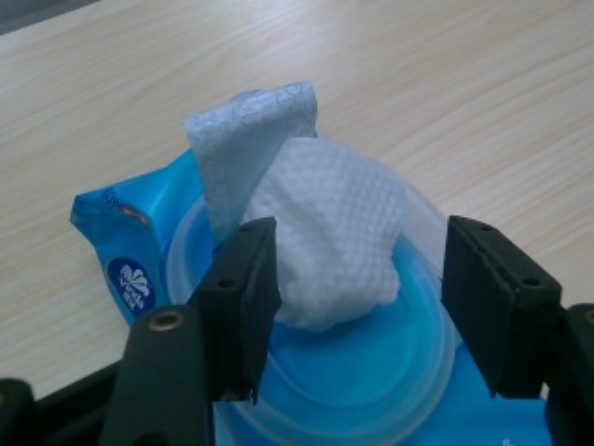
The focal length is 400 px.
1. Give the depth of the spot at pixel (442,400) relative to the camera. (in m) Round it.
0.14 m
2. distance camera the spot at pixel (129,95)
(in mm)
276 mm
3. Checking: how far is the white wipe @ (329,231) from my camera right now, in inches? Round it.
4 in
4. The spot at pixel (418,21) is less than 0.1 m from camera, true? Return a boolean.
False
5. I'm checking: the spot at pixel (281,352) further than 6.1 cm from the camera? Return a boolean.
True
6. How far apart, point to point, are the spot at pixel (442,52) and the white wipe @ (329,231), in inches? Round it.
9 in
